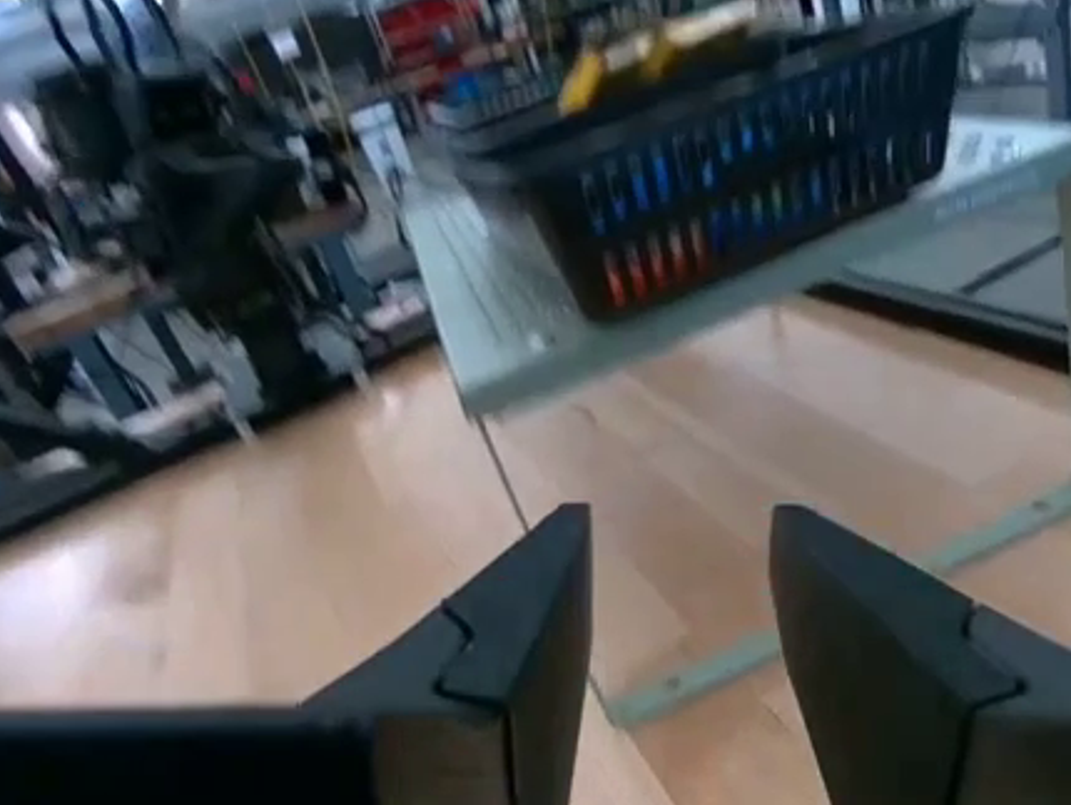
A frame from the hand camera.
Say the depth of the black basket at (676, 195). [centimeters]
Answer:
I'd say 22.6 centimeters.
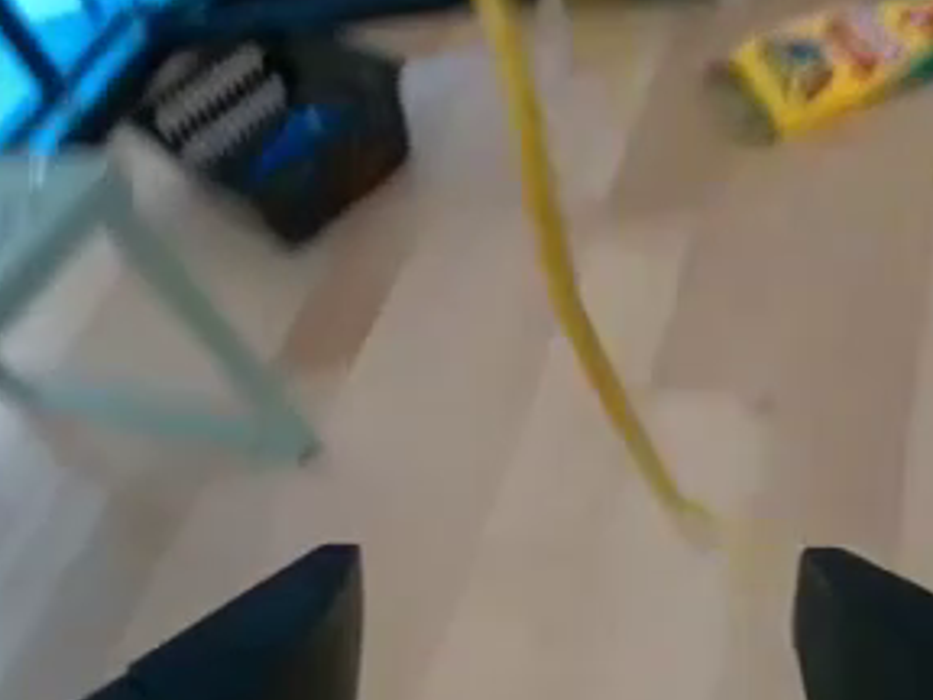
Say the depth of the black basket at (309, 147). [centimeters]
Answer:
I'd say 52.3 centimeters.
